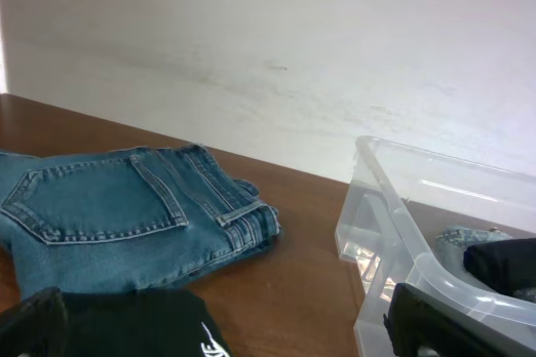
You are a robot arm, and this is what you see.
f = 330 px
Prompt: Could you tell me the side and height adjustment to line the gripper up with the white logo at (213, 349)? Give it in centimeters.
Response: Left by 1.2 centimetres; down by 13.2 centimetres.

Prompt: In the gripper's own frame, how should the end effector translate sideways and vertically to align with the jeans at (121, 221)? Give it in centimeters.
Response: Left by 10.2 centimetres; down by 9.5 centimetres.

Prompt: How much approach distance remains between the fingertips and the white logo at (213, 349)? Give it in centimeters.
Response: ~8.7 centimetres.

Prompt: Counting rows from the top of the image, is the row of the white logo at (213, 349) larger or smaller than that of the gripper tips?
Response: Larger.

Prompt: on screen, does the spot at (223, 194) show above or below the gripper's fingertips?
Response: Above.

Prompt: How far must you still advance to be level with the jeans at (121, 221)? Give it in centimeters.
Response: ~19.4 centimetres.

